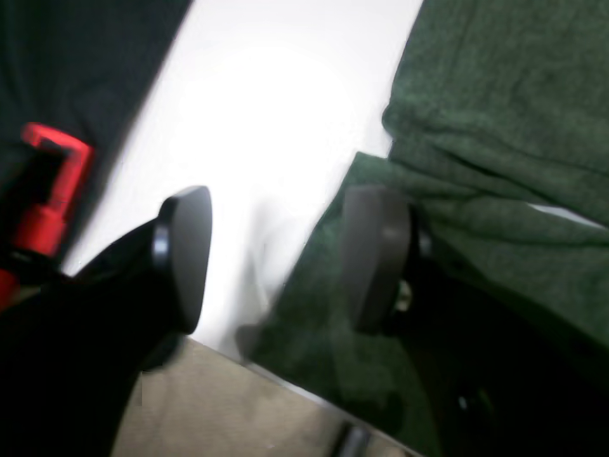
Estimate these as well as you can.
How far away does the point at column 444, row 164 sit from the point where this was shot? Roughly is fine. Reply in plain English.
The point at column 444, row 164 appears at a camera distance of 0.16 m.
How far back from the lens is the point at column 545, row 138? Roughly is fine. Reply in plain English.
From the look of it, the point at column 545, row 138 is 0.15 m from the camera.
What's the range from the camera to the point at column 377, row 38? Roughly is fine. Reply in plain English.
Along the camera's viewing axis, the point at column 377, row 38 is 0.16 m out.
Distance of the point at column 578, row 183 from camera < 0.2 m?
Yes
Let me know the depth of the point at column 544, row 199. Roughly is fine. Reply in plain English.
The camera sees the point at column 544, row 199 at a depth of 0.15 m.
